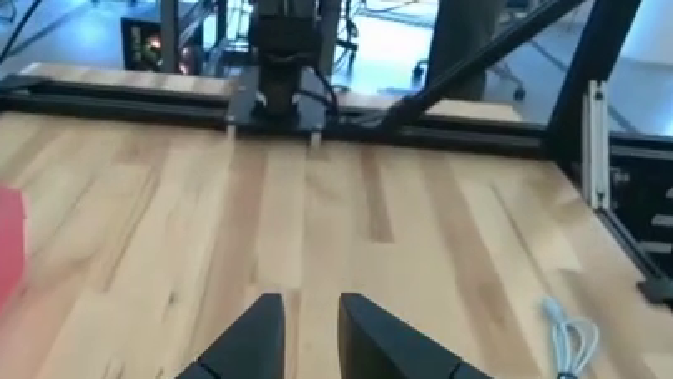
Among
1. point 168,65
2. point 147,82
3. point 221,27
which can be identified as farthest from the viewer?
point 221,27

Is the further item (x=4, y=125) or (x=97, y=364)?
(x=4, y=125)

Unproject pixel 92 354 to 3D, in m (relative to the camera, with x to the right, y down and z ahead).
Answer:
(-0.168, 0.114, 0.346)

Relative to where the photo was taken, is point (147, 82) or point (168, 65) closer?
point (147, 82)

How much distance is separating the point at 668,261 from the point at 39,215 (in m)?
0.784

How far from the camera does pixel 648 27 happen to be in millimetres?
4003

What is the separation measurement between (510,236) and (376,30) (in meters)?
3.697

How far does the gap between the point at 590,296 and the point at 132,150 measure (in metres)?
0.487

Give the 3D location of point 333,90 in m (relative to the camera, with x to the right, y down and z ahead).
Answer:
(-0.007, -0.129, 0.723)

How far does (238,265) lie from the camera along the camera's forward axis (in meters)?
0.451

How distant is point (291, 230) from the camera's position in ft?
1.662

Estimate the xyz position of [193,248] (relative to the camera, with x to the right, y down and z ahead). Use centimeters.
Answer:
(-12.7, 5.2, 46.3)

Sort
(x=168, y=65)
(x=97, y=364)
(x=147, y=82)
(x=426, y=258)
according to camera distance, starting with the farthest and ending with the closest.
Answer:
(x=168, y=65) → (x=147, y=82) → (x=426, y=258) → (x=97, y=364)

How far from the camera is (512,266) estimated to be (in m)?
0.505

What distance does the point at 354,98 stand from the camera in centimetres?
76.6

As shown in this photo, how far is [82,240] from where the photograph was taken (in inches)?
17.71

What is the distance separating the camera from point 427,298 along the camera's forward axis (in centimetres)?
45.0

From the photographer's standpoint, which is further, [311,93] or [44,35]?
[44,35]

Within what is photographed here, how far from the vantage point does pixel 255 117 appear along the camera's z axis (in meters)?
0.670

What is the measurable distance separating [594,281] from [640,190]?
0.909ft

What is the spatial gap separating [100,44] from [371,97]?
123.18 inches

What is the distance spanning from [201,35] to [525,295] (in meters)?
2.560

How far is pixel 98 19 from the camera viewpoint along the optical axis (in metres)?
3.843
